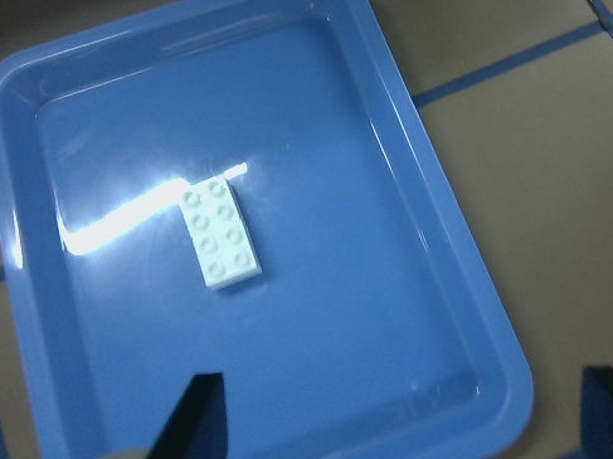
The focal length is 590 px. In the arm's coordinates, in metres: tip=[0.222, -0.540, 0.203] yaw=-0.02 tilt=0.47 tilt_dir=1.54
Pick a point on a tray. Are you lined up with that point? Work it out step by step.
Tray: pixel (369, 355)
Going straight down, the gripper lands at: (378, 386)
Error right in the image: about -0.005 m
Error up in the image: about 0.018 m
Image right, in the arm's axes = (cos(yaw), sin(yaw)) = (cos(-0.02), sin(-0.02)) = (1.000, -0.020)
Image up, in the arm's axes = (-sin(yaw), cos(yaw)) = (0.020, 1.000)
Move = error right * image right + error up * image up = -0.005 * (1.000, -0.020) + 0.018 * (0.020, 1.000) = (-0.005, 0.018) m
Goal = tip + move = (0.222, -0.540) + (-0.005, 0.018) = (0.217, -0.522) m
Distance to move = sqrt((-0.005)^2 + 0.018^2) = 0.019 m
Lined up (within 0.02 m)? 0.019 < 0.02, so yes
